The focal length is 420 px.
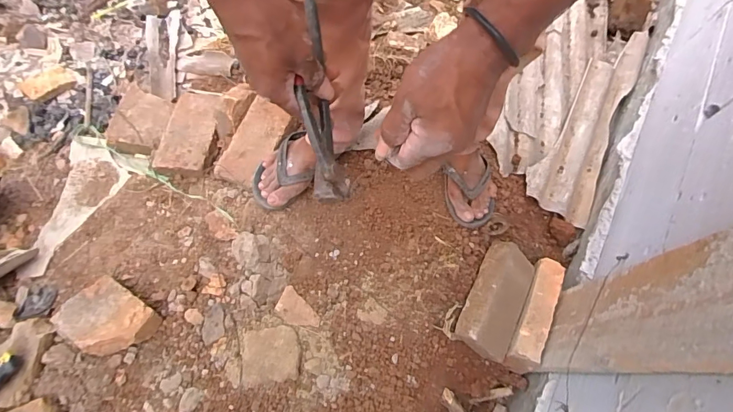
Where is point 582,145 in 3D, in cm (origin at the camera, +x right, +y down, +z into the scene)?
(50.8, -14.3, 98.9)

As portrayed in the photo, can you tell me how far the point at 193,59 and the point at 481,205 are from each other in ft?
2.54

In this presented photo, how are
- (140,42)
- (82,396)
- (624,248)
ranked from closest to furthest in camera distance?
(82,396) → (624,248) → (140,42)

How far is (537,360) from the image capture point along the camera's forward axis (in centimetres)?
73.6

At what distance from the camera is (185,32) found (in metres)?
1.06

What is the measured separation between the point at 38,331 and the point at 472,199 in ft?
2.58

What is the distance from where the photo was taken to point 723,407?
391mm

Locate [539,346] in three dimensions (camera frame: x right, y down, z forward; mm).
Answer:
(308, 250, 748)

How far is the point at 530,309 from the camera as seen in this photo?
0.78m

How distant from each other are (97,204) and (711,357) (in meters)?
0.97

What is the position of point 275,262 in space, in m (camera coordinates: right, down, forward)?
(-0.166, 0.103, 0.762)

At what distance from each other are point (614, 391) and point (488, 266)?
0.30 metres

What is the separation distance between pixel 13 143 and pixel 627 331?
120.5cm

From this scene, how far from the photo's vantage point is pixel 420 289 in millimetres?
777

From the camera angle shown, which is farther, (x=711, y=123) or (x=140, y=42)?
(x=140, y=42)

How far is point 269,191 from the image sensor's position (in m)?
0.80

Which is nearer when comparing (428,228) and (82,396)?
(82,396)

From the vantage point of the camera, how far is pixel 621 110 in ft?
3.50

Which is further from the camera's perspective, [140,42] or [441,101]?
[140,42]

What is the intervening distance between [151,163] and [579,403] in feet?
2.87

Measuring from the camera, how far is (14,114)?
942 millimetres

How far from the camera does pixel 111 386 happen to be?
64.3cm

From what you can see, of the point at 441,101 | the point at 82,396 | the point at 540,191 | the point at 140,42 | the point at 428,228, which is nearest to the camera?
the point at 441,101
